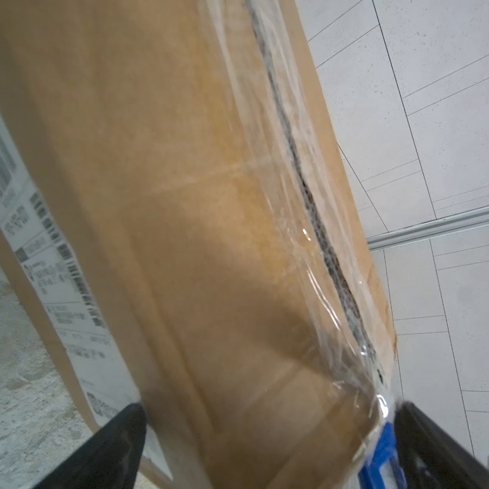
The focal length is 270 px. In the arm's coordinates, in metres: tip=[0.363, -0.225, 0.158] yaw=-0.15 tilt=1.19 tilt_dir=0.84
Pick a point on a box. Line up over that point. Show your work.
Box: pixel (144, 158)
Going straight down, the gripper lands at: (76, 408)
Offset right in the image ~ -0.064 m (measured in the arm's xy plane; from this camera angle, the point appears right of the landing spot)
Offset up in the image ~ 0.054 m
Image right, in the arm's axes = (cos(yaw), sin(yaw)) = (cos(-0.15), sin(-0.15)) = (0.989, -0.149)
Image up, in the arm's axes = (-sin(yaw), cos(yaw)) = (0.149, 0.989)
Move = offset right * image right + offset up * image up = -0.064 * (0.989, -0.149) + 0.054 * (0.149, 0.989) = (-0.055, 0.063) m
Target = tip + move = (0.363, -0.225) + (-0.055, 0.063) = (0.308, -0.162) m
Distance to move = sqrt((-0.055)**2 + 0.063**2) = 0.084 m
Lined up already (within 0.02 m)? 0.084 >= 0.02, so no
